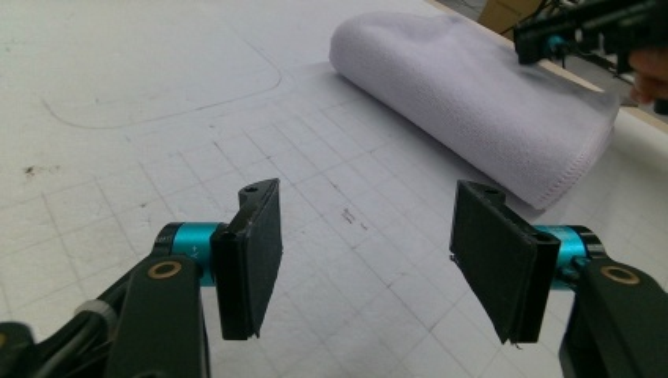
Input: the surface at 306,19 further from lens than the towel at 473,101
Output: Yep.
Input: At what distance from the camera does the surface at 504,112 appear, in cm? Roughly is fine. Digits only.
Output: 20
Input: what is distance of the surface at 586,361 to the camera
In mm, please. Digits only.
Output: 65
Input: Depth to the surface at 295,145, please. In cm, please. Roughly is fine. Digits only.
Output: 20
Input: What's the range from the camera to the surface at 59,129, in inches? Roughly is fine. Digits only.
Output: 7
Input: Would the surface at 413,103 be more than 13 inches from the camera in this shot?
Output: Nope.
